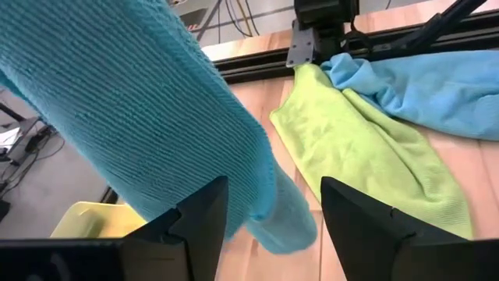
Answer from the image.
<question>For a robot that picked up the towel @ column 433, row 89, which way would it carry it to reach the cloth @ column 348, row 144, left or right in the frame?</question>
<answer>left</answer>
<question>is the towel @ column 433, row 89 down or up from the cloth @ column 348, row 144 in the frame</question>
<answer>up</answer>
